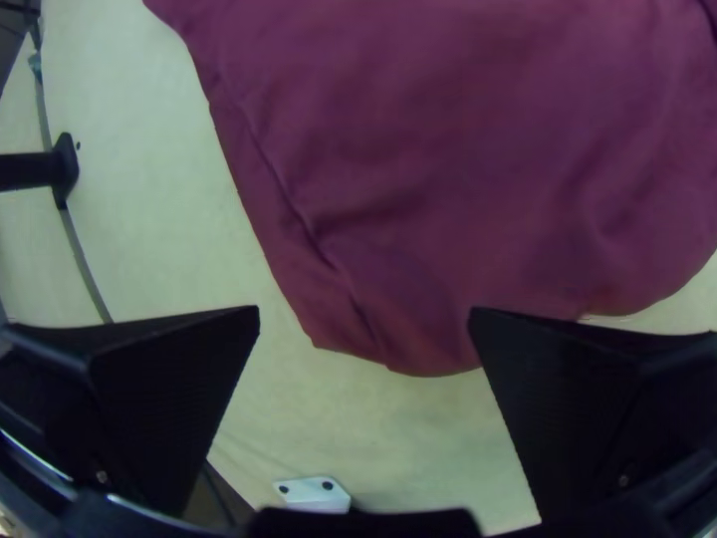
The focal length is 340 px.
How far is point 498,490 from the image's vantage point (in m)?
0.176

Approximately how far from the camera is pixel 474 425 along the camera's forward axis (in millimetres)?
166

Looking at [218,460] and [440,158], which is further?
[218,460]

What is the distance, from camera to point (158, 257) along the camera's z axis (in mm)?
185

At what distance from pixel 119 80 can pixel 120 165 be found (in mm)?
61

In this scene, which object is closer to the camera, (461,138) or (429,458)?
(461,138)

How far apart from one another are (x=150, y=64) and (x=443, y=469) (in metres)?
0.305

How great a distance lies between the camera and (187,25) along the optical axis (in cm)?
14.0

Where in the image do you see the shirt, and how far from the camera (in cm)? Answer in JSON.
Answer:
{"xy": [447, 199], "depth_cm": 13.6}

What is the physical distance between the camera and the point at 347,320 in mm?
161

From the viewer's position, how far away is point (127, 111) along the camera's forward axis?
0.542ft

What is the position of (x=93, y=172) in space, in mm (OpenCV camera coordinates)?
(-194, -62, 185)

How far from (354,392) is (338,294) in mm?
57

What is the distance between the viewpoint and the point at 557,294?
0.134m

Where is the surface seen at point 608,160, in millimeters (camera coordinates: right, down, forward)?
(108, -43, 113)

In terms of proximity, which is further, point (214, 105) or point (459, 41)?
point (214, 105)

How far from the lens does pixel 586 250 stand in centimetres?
12.6

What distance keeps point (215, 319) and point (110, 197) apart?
18.0 centimetres
